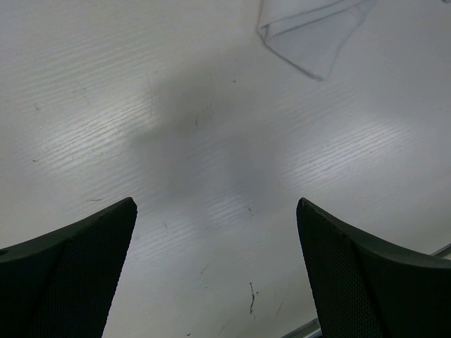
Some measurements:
**Question:** would 0.1 meters of forward travel leave the gripper short of the white fabric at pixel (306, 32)
[A] No
[B] Yes
**Answer:** [B] Yes

**Question:** Which side would I find the white fabric on relative to my fingers, left or right?
[A] right
[B] left
**Answer:** [A] right

